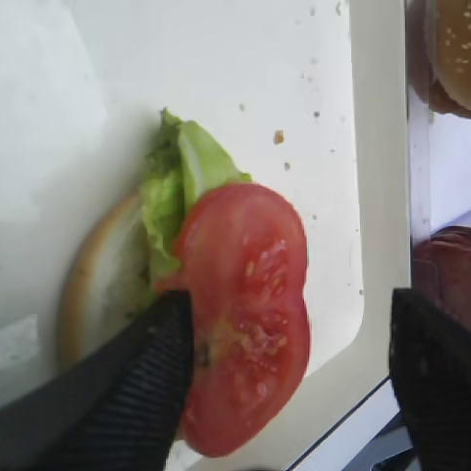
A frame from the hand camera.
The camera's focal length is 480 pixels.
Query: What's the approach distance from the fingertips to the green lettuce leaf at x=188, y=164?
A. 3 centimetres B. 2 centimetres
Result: A. 3 centimetres
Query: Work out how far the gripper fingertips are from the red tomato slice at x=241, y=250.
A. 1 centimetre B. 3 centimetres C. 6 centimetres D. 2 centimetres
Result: B. 3 centimetres
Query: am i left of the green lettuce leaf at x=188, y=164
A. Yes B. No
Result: B. No
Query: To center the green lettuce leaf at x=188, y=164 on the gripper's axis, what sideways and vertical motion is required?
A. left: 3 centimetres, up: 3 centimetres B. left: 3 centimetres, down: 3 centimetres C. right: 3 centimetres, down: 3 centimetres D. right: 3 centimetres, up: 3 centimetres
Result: A. left: 3 centimetres, up: 3 centimetres
